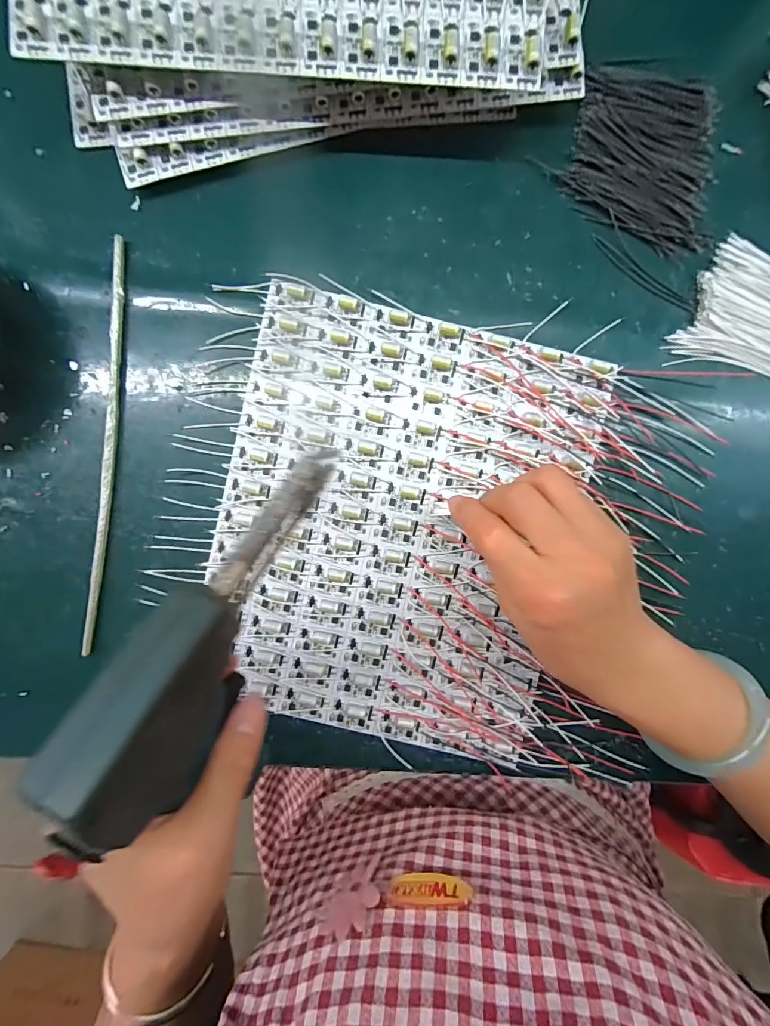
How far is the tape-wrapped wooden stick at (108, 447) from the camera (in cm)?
28.8
